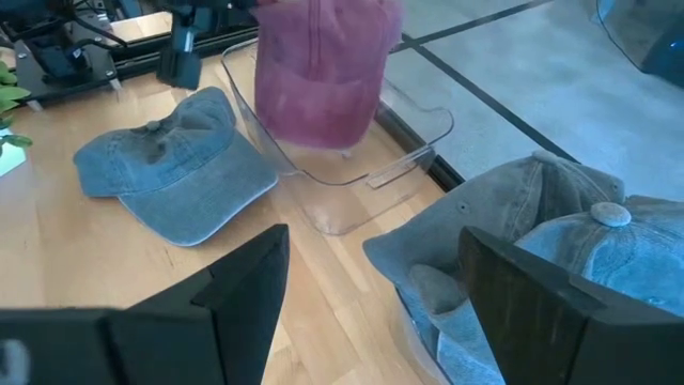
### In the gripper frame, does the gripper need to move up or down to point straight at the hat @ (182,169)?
down

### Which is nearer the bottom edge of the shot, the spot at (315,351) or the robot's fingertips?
the spot at (315,351)

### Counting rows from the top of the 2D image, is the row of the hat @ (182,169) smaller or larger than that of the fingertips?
smaller

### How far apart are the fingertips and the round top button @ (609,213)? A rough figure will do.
~14 cm

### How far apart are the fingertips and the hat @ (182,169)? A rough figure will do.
~33 cm

